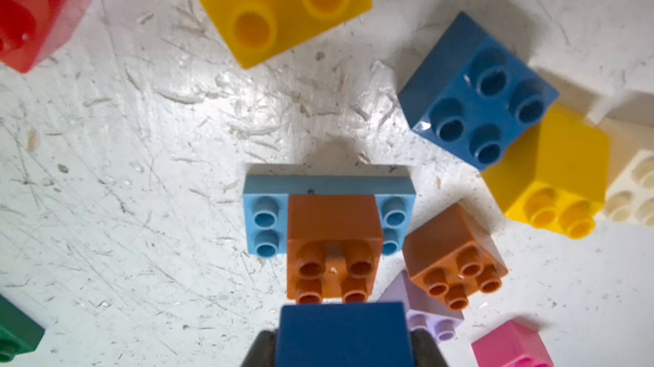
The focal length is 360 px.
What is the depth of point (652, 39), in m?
0.116
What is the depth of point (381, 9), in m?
0.102
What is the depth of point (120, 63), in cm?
10.3
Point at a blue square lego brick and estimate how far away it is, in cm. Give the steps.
Position in the image: (472, 98)
Edges: (424, 59), (517, 137)
Apparent size = √((517 − 424)² + (137 − 59)²) = 121 px
Real size ≈ 3.6 cm
Distance from the camera = focal length × real size / apparent size = 360 × 3.6 / 121 = 10.7 cm
